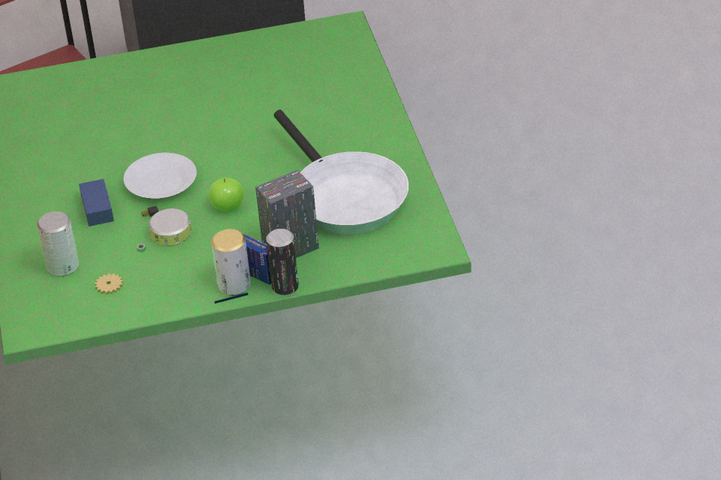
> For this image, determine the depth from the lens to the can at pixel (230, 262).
3.7 metres
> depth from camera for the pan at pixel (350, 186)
4.0 metres
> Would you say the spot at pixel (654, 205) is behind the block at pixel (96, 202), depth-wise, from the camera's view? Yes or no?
yes
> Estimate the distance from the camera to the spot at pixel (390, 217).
3.9 metres
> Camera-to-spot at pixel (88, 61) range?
4.4 metres
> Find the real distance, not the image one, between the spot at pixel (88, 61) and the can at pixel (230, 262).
0.9 metres
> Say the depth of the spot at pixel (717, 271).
4.6 metres
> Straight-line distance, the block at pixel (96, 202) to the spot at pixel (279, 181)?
0.4 metres
